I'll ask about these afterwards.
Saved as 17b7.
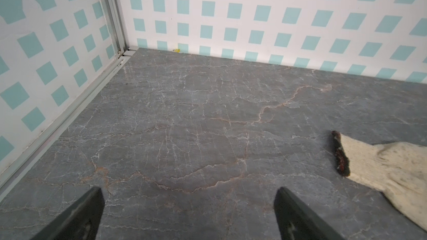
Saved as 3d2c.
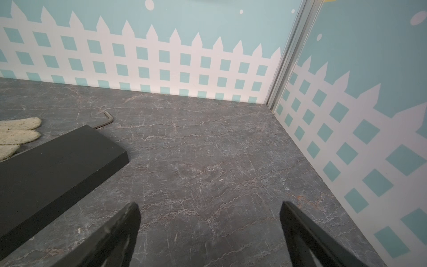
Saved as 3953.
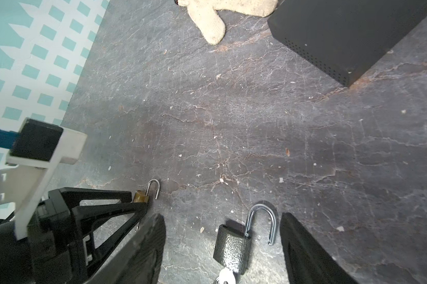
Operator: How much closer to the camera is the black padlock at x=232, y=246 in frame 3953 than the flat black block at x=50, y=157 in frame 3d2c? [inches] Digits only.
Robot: 1.6
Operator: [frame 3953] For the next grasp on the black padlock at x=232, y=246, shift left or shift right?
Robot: right
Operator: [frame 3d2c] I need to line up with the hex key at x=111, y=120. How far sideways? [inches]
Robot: left: 7.9
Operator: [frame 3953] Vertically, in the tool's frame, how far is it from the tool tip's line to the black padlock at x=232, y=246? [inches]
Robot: down: 3.0
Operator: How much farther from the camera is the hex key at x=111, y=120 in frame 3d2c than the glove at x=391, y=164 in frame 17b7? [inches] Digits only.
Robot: 3.8
